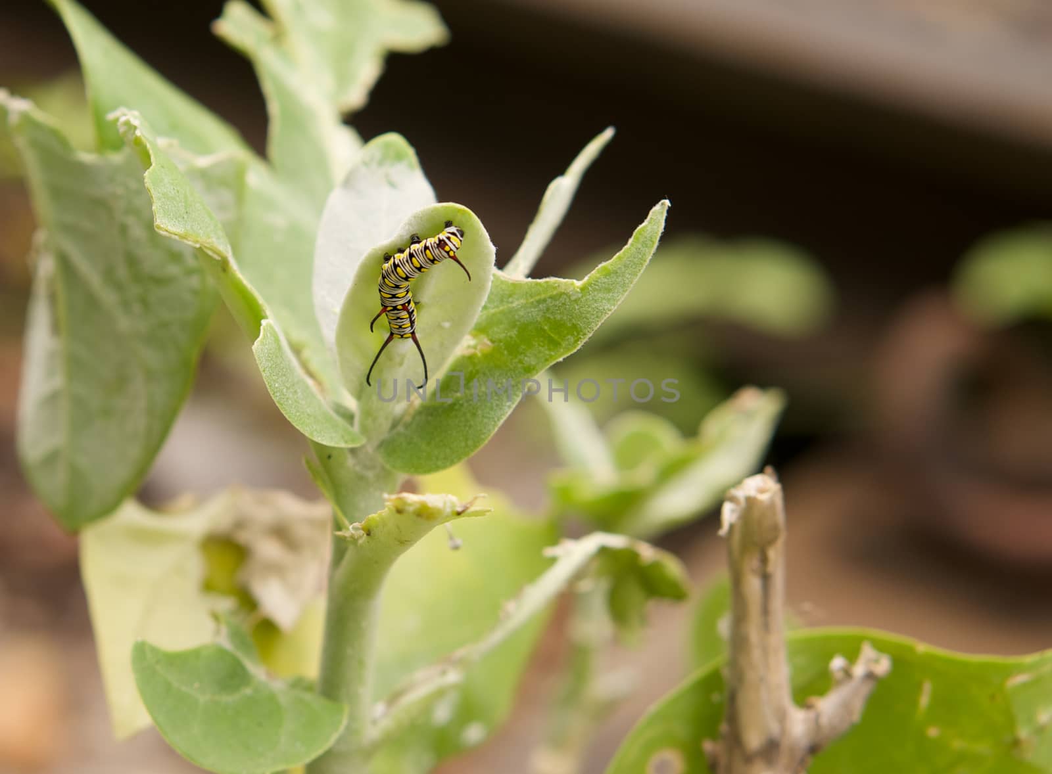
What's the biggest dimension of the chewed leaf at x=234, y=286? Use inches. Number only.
2.5
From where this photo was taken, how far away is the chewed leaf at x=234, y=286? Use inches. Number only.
10.1
